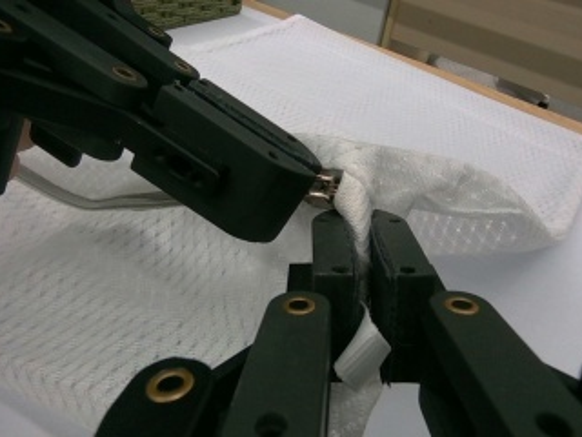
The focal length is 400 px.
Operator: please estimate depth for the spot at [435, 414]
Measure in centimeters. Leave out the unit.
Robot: 6.8
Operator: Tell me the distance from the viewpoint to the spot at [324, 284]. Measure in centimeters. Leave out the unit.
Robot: 7.8
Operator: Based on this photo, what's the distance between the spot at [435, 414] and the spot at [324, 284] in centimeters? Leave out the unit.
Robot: 3.0
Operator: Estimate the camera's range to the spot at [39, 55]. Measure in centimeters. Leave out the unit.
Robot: 10.0
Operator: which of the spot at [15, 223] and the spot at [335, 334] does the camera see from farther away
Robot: spot at [15, 223]
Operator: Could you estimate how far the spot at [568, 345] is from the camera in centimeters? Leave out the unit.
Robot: 18.8
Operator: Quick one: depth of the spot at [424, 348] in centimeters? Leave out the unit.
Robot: 7.4
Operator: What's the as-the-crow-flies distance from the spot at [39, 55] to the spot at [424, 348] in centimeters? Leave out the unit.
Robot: 11.1
